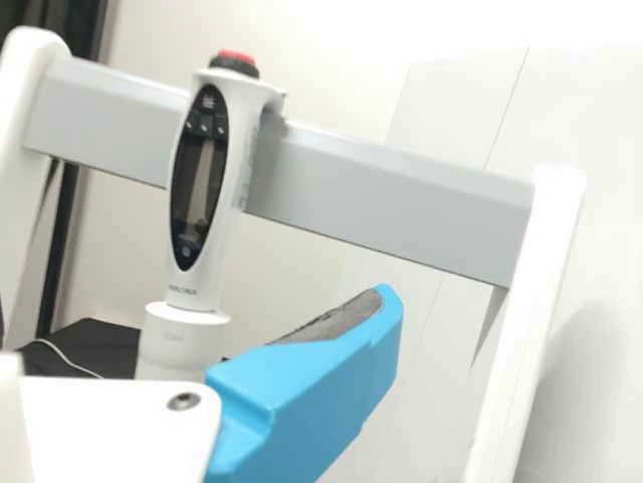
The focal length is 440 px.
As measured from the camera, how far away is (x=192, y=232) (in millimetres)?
196

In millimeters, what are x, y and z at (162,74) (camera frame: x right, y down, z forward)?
(-388, -395, 1049)

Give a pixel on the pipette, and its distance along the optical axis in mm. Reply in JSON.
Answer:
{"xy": [206, 200], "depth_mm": 194}

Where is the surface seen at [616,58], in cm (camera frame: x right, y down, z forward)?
(16.5, -10.4, 25.2)

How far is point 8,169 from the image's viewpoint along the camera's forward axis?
0.230m

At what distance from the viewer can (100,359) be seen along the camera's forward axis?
93.6 centimetres

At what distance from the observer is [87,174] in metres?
1.080

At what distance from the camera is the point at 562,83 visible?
0.923 feet

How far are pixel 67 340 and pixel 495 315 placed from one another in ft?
3.509

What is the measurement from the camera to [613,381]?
229 mm

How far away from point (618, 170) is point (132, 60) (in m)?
1.098

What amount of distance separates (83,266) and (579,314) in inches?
45.27

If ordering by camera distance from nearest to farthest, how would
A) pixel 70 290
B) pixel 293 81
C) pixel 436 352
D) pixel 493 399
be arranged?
pixel 493 399 < pixel 436 352 < pixel 293 81 < pixel 70 290

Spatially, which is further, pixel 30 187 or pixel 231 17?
pixel 231 17

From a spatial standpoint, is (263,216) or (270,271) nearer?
(263,216)

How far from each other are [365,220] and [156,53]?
1033mm

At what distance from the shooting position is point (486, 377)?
19.8 cm

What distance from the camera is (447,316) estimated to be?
333 mm
